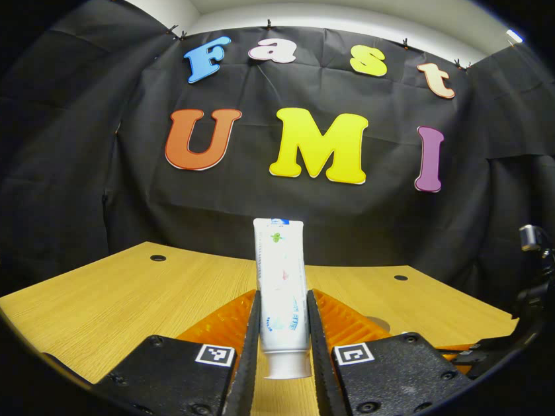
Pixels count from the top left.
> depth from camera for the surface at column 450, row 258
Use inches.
Close to 25.8 in.
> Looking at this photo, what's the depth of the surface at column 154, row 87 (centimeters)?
Roughly 66.4 cm.
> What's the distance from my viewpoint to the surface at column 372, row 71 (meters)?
The depth is 0.672 m.
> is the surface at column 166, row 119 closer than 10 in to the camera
No
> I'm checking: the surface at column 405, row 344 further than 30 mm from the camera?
Yes
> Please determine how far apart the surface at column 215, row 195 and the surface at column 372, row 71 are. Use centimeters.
About 88.6 cm apart.
